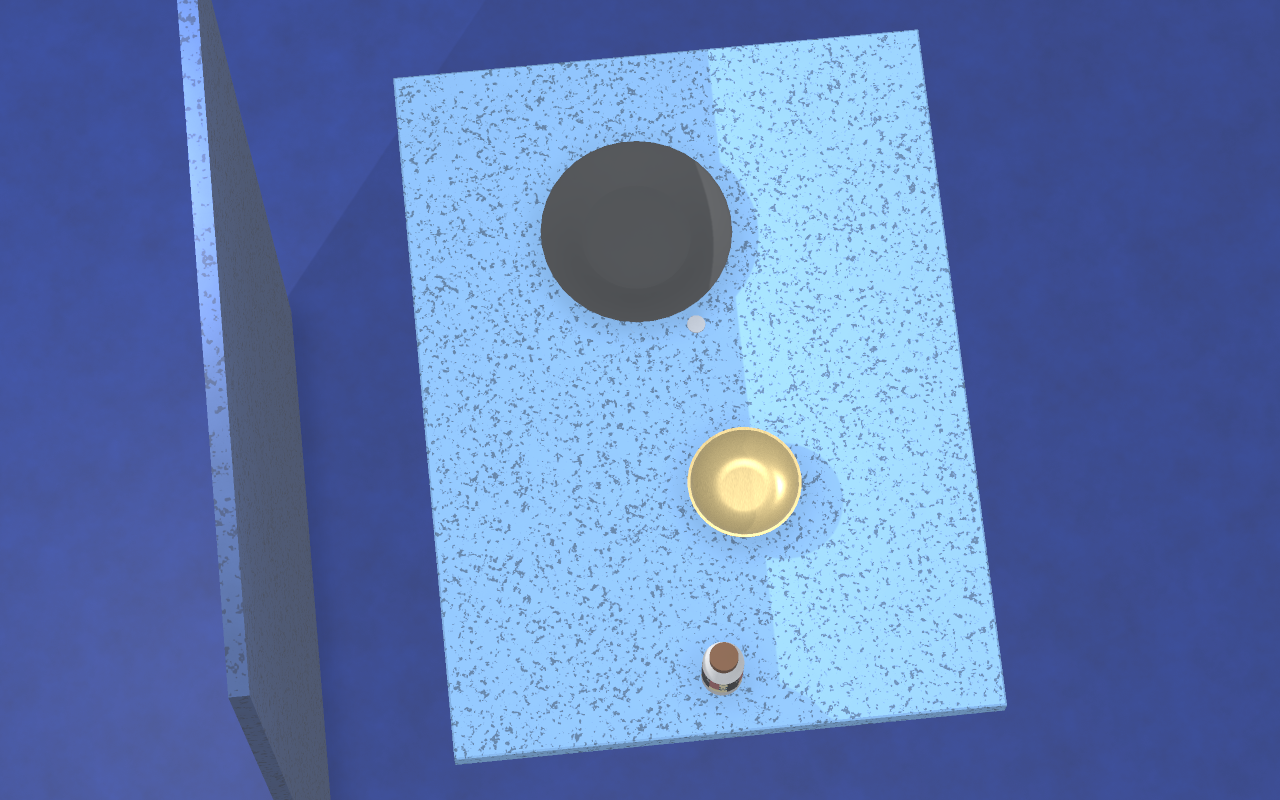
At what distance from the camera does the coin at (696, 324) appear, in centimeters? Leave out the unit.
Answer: 421
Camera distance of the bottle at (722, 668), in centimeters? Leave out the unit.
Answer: 402
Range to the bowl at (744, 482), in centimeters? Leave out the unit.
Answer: 416
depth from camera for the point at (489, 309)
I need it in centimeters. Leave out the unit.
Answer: 422
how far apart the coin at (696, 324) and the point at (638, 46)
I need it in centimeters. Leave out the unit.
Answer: 104
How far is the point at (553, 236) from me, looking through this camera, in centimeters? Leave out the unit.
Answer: 422
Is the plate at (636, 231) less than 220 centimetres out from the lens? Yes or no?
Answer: No.
